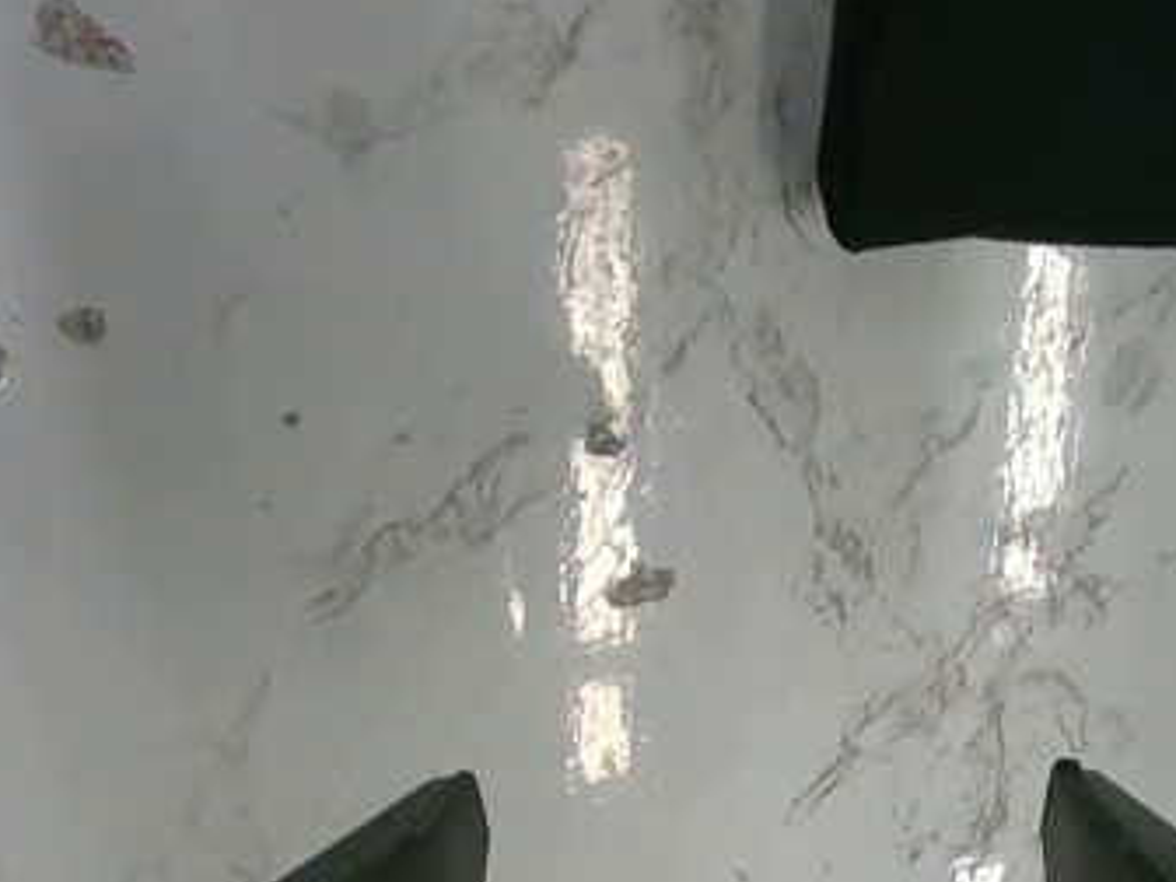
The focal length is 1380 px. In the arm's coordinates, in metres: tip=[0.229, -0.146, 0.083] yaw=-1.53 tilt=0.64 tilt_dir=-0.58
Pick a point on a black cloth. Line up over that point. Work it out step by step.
Black cloth: at (1146, 15)
Spot straight below the gripper: (571, 594)
Offset right in the picture: about 0.078 m
Offset up in the picture: about 0.083 m
Picture right, in the arm's axes = (cos(yaw), sin(yaw)) = (cos(-1.53), sin(-1.53)) = (0.041, -0.999)
Picture up, in the arm's axes = (-sin(yaw), cos(yaw)) = (0.999, 0.041)
Move = offset right * picture right + offset up * picture up = 0.078 * (0.041, -0.999) + 0.083 * (0.999, 0.041) = (0.086, -0.075) m
Target = tip + move = (0.229, -0.146) + (0.086, -0.075) = (0.315, -0.221) m
Length of the move = sqrt(0.086^2 + (-0.075)^2) = 0.114 m
Already lined up (within 0.02 m)? 0.114 >= 0.02, so no
